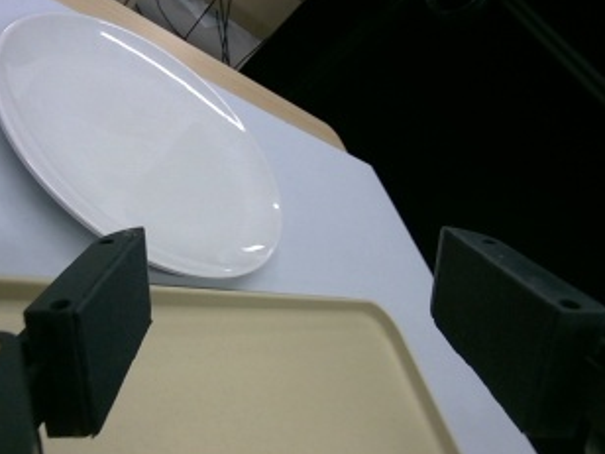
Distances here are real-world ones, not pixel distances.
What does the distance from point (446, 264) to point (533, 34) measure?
3.892ft

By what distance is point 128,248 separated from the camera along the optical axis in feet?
0.27

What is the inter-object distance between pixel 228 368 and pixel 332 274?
0.17m

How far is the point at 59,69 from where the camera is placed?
0.784 feet

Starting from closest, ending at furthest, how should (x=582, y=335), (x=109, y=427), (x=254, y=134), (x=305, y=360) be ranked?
(x=582, y=335), (x=109, y=427), (x=305, y=360), (x=254, y=134)

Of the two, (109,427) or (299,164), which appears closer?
(109,427)

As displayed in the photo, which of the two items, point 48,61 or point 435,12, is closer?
point 48,61

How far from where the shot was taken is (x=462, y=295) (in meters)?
0.10

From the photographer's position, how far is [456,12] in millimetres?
1144

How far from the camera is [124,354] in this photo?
0.08m

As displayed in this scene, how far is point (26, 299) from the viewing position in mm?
150

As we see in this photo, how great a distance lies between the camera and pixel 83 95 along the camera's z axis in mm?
243

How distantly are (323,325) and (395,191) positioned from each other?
0.96 metres

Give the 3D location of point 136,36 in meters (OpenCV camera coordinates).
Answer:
(-0.123, -0.141, 0.303)

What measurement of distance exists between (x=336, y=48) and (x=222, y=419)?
1.26 m

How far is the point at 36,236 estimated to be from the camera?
6.81 inches

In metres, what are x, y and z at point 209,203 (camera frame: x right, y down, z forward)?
(-0.063, -0.016, 0.282)
